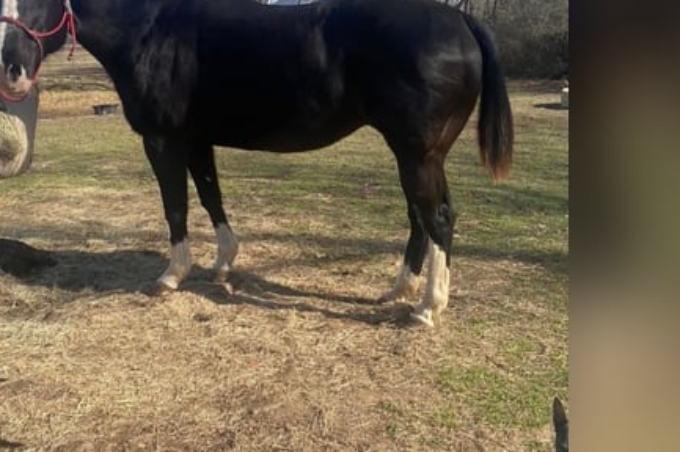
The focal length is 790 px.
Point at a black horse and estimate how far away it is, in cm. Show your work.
Pixel: (264, 83)
Edge pixels: (0, 3), (509, 154)
Apparent span = sqrt((509 - 0)^2 + (154 - 3)^2) = 531 px
True span: about 250.5 cm
Depth = focal length * true span / apparent span = 790 * 250.5 / 531 = 372.7 cm
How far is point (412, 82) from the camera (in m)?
3.382
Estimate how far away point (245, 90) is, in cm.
386.3
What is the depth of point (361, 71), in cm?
353.0
